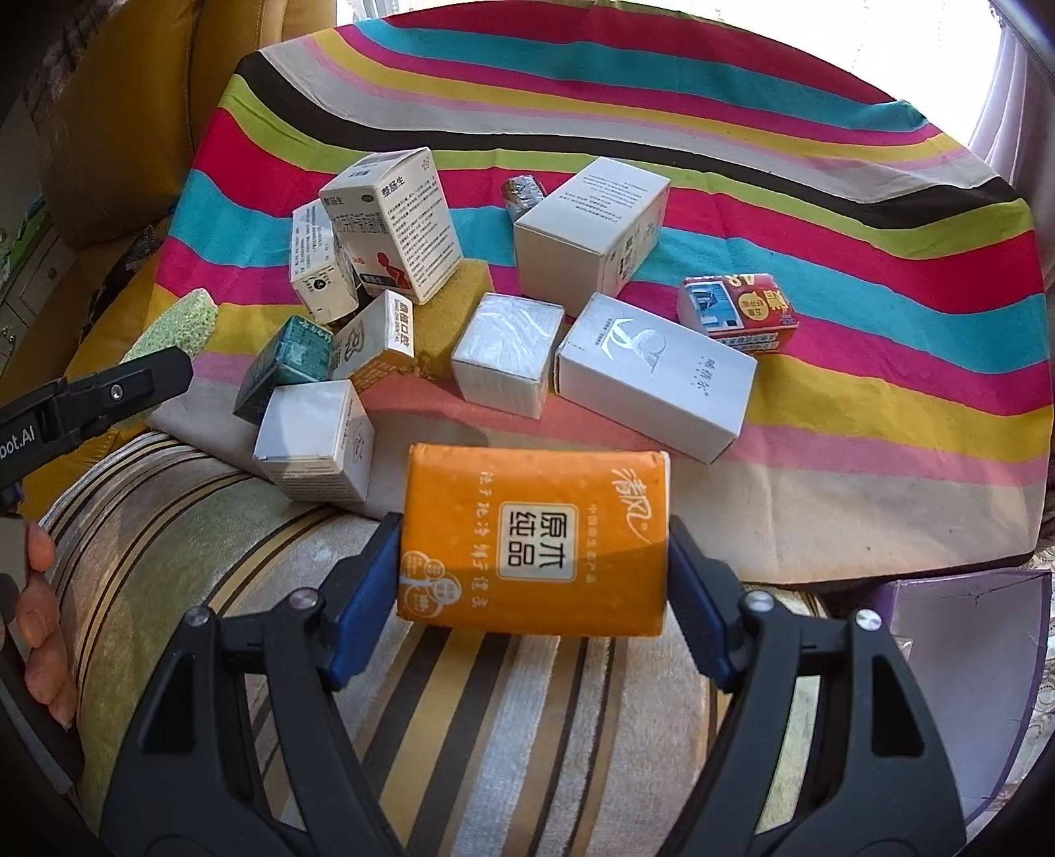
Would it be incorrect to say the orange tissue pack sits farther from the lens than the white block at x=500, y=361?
Yes

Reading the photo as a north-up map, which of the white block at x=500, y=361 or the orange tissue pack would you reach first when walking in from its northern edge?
The white block

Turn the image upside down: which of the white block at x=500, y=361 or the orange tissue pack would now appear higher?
The orange tissue pack

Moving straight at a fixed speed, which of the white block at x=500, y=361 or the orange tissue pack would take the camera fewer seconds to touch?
The orange tissue pack

